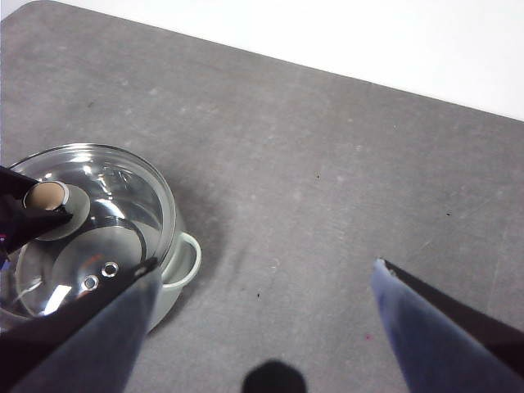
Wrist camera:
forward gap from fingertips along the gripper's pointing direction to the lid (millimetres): 365
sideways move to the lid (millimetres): left: 208
